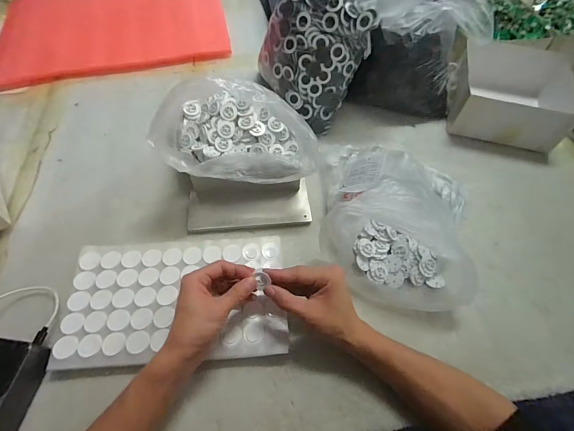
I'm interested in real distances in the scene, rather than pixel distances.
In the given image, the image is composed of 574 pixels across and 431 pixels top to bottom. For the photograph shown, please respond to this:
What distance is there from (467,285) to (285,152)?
0.337 meters

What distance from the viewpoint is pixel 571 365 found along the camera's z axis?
0.412 m

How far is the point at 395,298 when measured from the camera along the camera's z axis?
1.480 feet

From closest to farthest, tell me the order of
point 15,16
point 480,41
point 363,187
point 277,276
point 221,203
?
point 277,276 < point 363,187 < point 221,203 < point 480,41 < point 15,16

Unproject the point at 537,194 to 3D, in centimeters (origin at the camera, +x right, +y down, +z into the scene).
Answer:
(47.0, -4.0, 58.9)

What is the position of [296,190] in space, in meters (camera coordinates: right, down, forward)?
(0.016, -0.043, 0.544)

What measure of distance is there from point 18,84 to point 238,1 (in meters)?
0.607

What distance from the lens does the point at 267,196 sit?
1.790ft

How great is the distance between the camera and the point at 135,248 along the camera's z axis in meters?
0.461

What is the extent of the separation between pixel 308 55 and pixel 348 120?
0.152 meters

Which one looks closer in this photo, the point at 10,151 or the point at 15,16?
the point at 10,151

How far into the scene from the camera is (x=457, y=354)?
41.8cm

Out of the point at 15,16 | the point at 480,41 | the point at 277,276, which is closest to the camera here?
the point at 277,276

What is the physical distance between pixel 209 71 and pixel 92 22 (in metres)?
0.342

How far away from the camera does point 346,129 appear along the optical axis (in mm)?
635

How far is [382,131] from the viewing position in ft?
2.073

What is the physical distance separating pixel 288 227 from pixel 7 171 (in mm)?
511

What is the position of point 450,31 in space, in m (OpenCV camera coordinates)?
(0.298, -0.336, 0.572)

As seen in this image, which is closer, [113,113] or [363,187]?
[363,187]

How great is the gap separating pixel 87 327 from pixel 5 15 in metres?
0.919

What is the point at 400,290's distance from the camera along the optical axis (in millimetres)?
455

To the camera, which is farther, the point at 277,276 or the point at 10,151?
the point at 10,151

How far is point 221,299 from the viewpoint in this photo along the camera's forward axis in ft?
1.161
